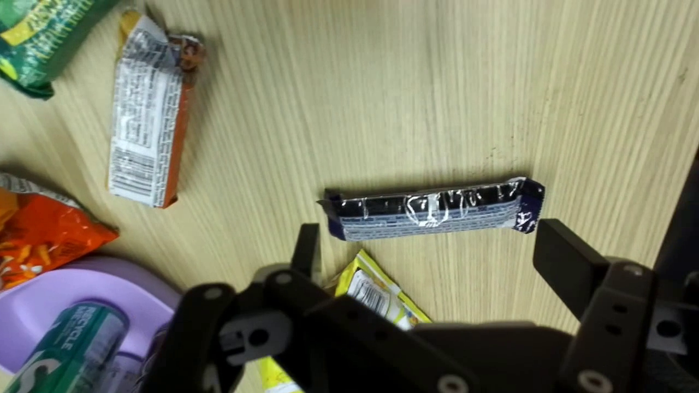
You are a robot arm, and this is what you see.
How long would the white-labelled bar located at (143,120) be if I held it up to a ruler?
around 114 millimeters
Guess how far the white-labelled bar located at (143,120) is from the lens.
Approximately 240 millimeters.
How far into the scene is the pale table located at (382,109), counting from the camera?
Looks like 265 millimeters.
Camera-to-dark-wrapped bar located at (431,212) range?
Looks like 285 millimeters.
